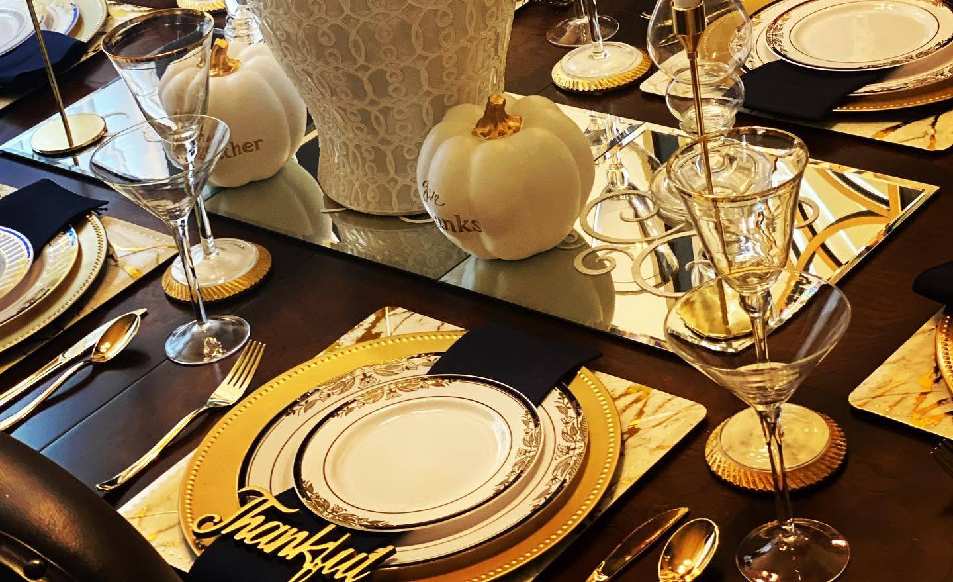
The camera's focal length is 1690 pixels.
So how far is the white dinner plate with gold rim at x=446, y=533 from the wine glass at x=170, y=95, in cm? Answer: About 52 centimetres.
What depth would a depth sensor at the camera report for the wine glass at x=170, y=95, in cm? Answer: About 146 centimetres.
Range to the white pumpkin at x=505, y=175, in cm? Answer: About 140 centimetres.
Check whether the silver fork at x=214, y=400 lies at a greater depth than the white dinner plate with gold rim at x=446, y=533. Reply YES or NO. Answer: YES.
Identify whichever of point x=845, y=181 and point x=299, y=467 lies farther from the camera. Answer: Point x=845, y=181.
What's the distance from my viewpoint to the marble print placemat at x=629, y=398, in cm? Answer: About 126 centimetres.
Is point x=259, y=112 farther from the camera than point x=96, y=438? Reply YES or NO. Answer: YES.
